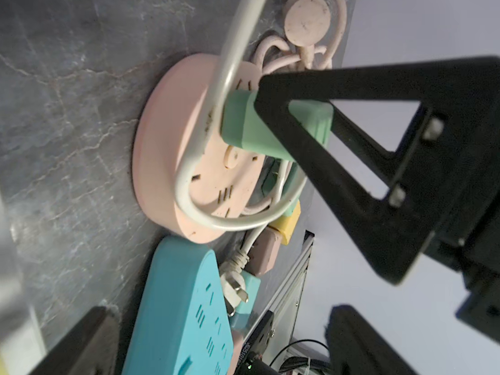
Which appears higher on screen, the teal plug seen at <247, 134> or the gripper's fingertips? In the shot, the teal plug seen at <247, 134> appears higher than the gripper's fingertips.
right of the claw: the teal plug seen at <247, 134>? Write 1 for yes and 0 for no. 1
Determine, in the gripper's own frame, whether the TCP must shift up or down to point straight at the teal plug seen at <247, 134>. You'd move up.
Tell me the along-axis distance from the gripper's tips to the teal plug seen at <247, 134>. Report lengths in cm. About 7.2 centimeters along the axis.
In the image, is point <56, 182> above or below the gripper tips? In the image, point <56, 182> is above the gripper tips.
